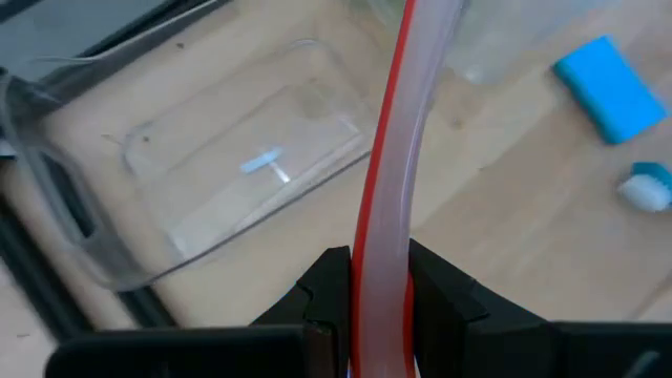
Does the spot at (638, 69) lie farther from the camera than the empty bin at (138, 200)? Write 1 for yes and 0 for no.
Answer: 1
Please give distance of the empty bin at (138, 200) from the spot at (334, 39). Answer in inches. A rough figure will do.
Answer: Approx. 10 inches
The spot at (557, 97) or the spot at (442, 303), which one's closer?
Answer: The spot at (442, 303)
